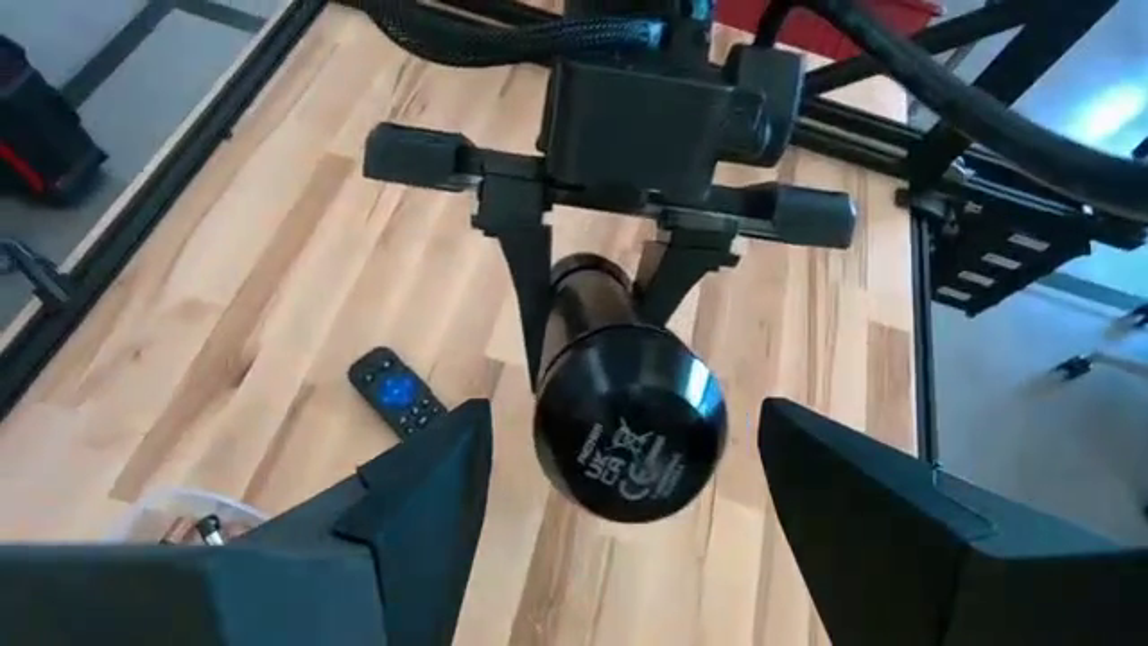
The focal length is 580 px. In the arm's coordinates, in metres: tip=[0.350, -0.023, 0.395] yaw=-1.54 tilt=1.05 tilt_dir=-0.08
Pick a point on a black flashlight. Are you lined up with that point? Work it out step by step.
Black flashlight: pixel (619, 404)
Where the gripper would land, going straight down: (610, 470)
Offset right in the picture ≈ 0.000 m
Offset up in the picture ≈ 0.010 m
Picture right, in the arm's axes = (cos(yaw), sin(yaw)) = (cos(-1.54), sin(-1.54)) = (0.031, -1.000)
Picture up, in the arm's axes = (-sin(yaw), cos(yaw)) = (1.000, 0.031)
Move = offset right × picture right + offset up × picture up = 0.000 × (0.031, -1.000) + 0.010 × (1.000, 0.031) = (0.010, 0.000) m
Target = tip + move = (0.350, -0.023) + (0.010, 0.000) = (0.360, -0.023) m
Length of the move = √(0.010² + 0.000²) = 0.010 m
Lined up (within 0.02 m)? 0.010 < 0.02, so yes
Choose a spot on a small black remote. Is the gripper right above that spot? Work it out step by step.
Small black remote: pixel (395, 390)
Where the gripper would land, going straight down: (610, 470)
Offset right in the picture ≈ -0.098 m
Offset up in the picture ≈ 0.200 m
Picture right, in the arm's axes = (cos(yaw), sin(yaw)) = (cos(-1.54), sin(-1.54)) = (0.031, -1.000)
Picture up, in the arm's axes = (-sin(yaw), cos(yaw)) = (1.000, 0.031)
Move = offset right × picture right + offset up × picture up = -0.098 × (0.031, -1.000) + 0.200 × (1.000, 0.031) = (0.197, 0.104) m
Target = tip + move = (0.350, -0.023) + (0.197, 0.104) = (0.547, 0.081) m
Length of the move = √(0.197² + 0.104²) = 0.223 m
Lined up (within 0.02 m)? 0.223 ≥ 0.02, so no
